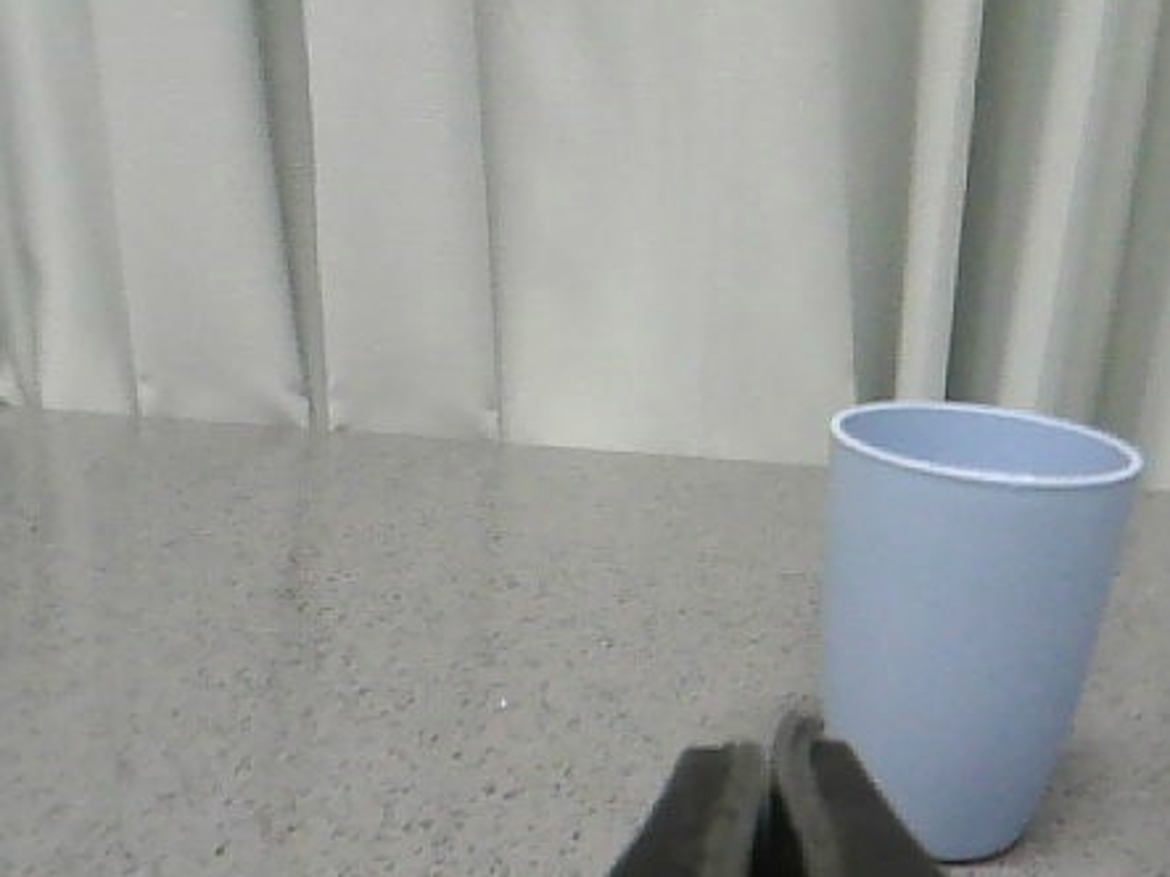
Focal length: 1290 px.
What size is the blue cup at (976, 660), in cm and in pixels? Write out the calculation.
Physical size ≈ 12.2 cm
Endpoints: (966, 861), (989, 407)
Size in pixels = √((989 − 966)² + (861 − 407)²) = 455 px
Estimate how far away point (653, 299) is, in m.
0.667
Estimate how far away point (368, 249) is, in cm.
64.2
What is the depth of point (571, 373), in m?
0.681
